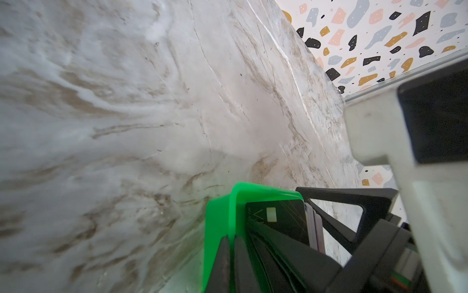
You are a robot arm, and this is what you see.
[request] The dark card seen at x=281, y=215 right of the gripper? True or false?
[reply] True.
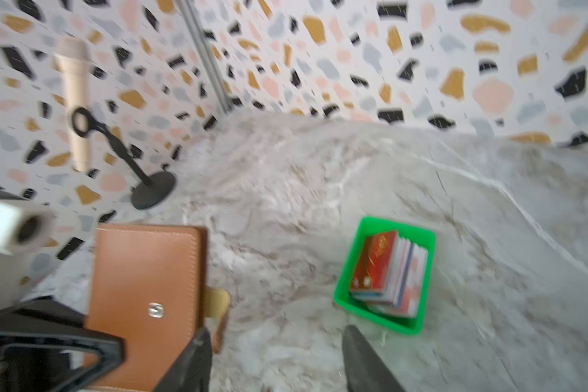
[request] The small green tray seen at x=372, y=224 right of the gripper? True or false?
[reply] True.
